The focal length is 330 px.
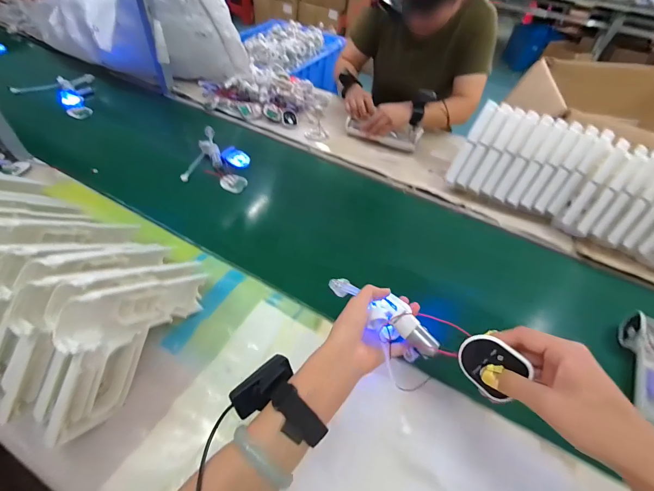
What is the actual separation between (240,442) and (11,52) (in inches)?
61.48

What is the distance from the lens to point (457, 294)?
28.71 inches

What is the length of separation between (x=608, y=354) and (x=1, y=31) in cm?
196.3

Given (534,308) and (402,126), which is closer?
(534,308)

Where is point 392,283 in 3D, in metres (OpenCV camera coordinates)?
(0.155, 0.090, 0.773)

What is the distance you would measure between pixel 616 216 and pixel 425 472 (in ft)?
2.163

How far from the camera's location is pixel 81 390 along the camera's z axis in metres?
0.384

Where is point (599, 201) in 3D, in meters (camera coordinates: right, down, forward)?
(0.584, -0.095, 0.698)

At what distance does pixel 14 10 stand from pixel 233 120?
1.087 m

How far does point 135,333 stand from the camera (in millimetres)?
430

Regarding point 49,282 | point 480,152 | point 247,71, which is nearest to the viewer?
point 49,282

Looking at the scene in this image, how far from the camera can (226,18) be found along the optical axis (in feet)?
3.256

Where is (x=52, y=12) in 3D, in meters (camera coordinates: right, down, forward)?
(-0.861, -0.729, 1.023)

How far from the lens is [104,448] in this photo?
41.2 cm

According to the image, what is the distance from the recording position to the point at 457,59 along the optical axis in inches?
37.74

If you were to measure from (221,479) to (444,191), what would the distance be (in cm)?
73.1

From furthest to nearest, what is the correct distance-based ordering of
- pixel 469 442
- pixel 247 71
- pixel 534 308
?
1. pixel 247 71
2. pixel 534 308
3. pixel 469 442

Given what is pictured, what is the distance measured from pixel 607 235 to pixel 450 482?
0.608m

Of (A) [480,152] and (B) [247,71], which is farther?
(B) [247,71]

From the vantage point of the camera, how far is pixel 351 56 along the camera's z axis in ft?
3.509

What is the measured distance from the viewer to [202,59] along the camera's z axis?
1034mm

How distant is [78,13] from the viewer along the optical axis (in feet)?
3.313
